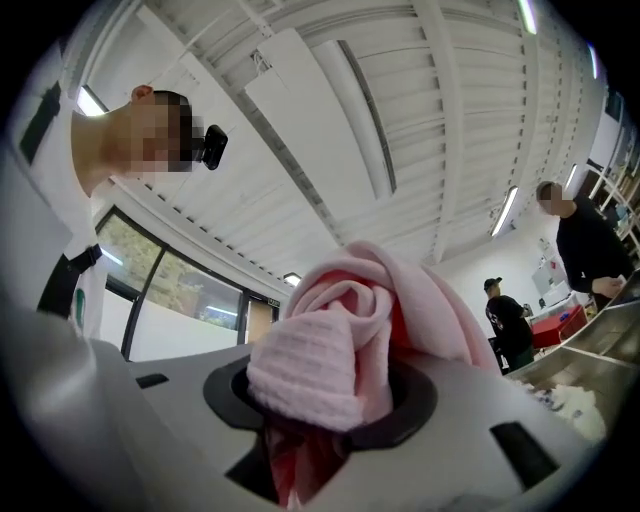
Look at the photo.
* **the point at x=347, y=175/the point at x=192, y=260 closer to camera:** the point at x=347, y=175
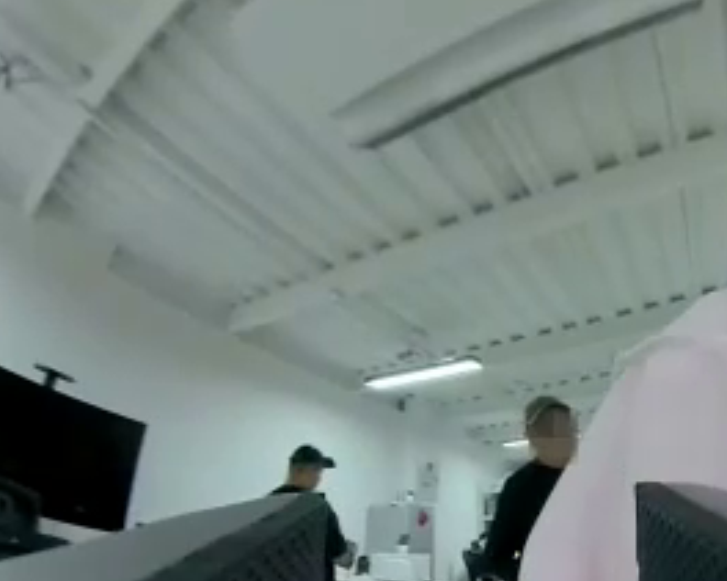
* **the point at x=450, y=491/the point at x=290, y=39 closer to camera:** the point at x=290, y=39
